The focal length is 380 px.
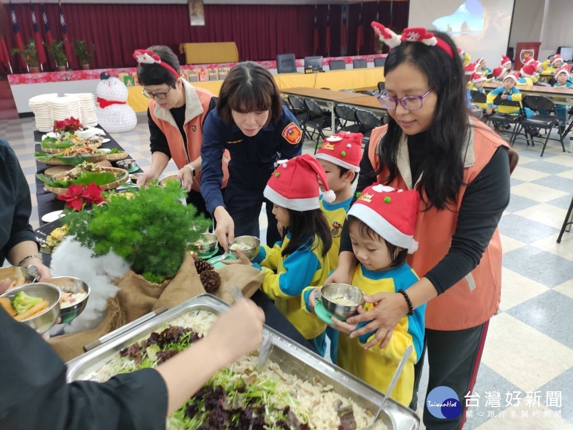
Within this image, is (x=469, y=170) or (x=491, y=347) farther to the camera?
(x=491, y=347)

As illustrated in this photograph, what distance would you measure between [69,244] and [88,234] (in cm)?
11

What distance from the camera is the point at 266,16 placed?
12.7 metres

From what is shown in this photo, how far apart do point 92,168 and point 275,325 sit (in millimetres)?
1825

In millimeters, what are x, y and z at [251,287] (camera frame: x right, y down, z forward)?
(-111, 227, 1196)

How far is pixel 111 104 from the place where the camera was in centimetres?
641

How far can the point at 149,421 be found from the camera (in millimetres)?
537

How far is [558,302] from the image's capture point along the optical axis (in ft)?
7.52

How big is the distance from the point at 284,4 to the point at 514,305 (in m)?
13.1

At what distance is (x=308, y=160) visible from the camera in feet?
4.61

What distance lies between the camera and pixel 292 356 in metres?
0.91

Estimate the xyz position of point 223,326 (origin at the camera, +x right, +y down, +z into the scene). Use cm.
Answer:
(-11, 19, 65)

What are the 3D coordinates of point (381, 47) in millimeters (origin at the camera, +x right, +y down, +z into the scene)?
(3399, -5997, 13547)

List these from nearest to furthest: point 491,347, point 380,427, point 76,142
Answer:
point 380,427 < point 491,347 < point 76,142

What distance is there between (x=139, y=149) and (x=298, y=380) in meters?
5.83

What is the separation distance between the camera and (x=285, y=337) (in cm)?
96

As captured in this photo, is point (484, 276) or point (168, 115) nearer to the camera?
point (484, 276)

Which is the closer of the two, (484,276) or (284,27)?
(484,276)

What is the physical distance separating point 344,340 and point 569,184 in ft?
13.9

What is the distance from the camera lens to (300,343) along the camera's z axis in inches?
39.0

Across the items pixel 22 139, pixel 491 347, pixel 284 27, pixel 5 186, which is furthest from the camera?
pixel 284 27

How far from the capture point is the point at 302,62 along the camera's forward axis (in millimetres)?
12367

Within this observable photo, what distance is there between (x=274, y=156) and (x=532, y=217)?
2.80 metres
